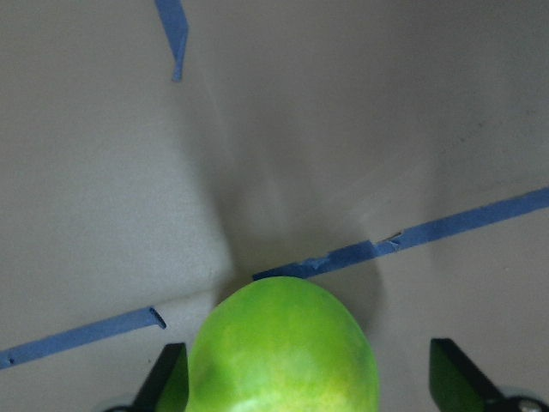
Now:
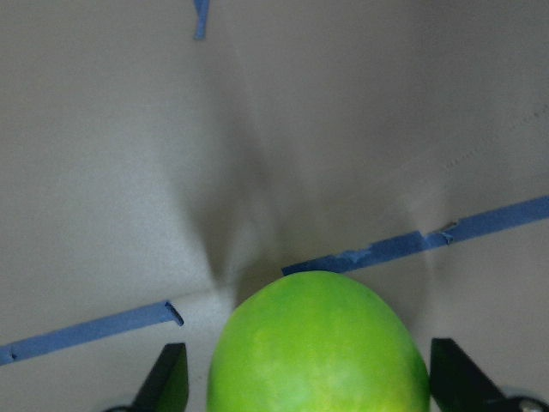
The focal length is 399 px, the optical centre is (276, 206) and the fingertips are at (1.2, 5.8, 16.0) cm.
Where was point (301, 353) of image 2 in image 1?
[262, 343]
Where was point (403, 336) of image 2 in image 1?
[350, 329]
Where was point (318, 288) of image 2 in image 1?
[280, 291]
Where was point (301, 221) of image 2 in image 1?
[268, 234]
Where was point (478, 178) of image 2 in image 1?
[417, 194]
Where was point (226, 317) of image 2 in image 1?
[203, 320]
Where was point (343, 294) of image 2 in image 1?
[301, 295]
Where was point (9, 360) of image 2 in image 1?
[7, 365]
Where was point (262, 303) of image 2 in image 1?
[231, 305]
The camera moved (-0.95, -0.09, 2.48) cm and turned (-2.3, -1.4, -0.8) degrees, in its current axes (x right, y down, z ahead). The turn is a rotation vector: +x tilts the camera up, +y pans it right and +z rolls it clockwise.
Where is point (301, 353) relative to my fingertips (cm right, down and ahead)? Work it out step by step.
In image 1: (262, 343)
Lens distortion: small
Corrected for the turn = (262, 343) rotated by (2.3, 1.4, 0.8) degrees = (270, 325)
Disparity in x = 270 - 301 = -31 px
Pixels from centre = 270 - 276 = -6 px
Depth = (focal length * move right - pixels from centre * move ahead) / disparity = (399 * (-0.95) - (-6) * 2.48) / (-31) = (-379.05 - (-14.88)) / (-31) = -364.17 / (-31) = 11.7 cm
Right of the camera = (x - centre x) * depth / focal length = (301 - 276) * 11.7 / 399 = 0.7 cm
Down from the camera = (y - centre y) * depth / focal length = (353 - 206) * 11.7 / 399 = 4.3 cm
From the fingertips = (right, down, depth) - fingertips = (0.7, 4.3, 11.7) - (1.2, 5.8, 16.0) = (-0.5, -1.5, -4.3) cm
Between the fingers? no
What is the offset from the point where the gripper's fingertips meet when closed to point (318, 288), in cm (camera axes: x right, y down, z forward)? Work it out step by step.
In image 1: (280, 291)
Lens distortion: small
Corrected for the turn = (280, 291) rotated by (2.3, 1.4, 0.8) degrees = (289, 275)
Disparity in x = 289 - 318 = -29 px
Pixels from centre = 289 - 276 = 13 px
Depth = (focal length * move right - pixels from centre * move ahead) / disparity = (399 * (-0.95) - 13 * 2.48) / (-29) = (-379.05 - 32.24) / (-29) = -411.29 / (-29) = 14.2 cm
Right of the camera = (x - centre x) * depth / focal length = (318 - 276) * 14.2 / 399 = 1.5 cm
Down from the camera = (y - centre y) * depth / focal length = (288 - 206) * 14.2 / 399 = 2.9 cm
From the fingertips = (right, down, depth) - fingertips = (1.5, 2.9, 14.2) - (1.2, 5.8, 16.0) = (0.3, -2.9, -1.8) cm
Between the fingers? no
